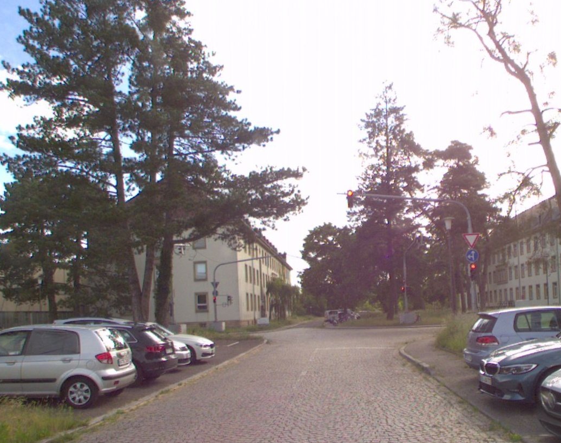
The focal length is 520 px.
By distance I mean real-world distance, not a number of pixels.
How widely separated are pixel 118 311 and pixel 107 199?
27001 millimetres

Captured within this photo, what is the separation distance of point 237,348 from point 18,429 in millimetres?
18275

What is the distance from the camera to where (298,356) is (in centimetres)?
1810

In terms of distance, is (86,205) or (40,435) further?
(86,205)

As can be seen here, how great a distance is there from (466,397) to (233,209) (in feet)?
68.3

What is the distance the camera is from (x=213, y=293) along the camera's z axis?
59.1 m

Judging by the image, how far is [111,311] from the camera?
60.0 m

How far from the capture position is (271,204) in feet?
95.6

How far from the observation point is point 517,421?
6378mm

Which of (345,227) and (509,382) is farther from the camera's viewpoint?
(345,227)

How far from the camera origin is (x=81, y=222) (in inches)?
1030

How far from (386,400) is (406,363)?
619 cm

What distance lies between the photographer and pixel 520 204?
2982 centimetres

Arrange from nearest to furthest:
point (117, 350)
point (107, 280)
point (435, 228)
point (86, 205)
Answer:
point (117, 350)
point (86, 205)
point (435, 228)
point (107, 280)

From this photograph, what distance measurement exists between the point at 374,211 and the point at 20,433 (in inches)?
1964

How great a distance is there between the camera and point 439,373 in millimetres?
11435

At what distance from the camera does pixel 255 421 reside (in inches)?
287

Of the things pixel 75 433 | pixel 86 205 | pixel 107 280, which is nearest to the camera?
pixel 75 433

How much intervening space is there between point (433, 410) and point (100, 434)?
193 inches

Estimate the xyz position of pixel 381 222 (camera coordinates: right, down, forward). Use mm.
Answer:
(10431, 132, 52926)

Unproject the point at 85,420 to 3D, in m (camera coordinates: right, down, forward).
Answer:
(-3.08, 3.15, 8.42)

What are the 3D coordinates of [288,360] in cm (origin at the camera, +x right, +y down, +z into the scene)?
(31, 453, 1696)

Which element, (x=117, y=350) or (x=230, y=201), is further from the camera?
(x=230, y=201)
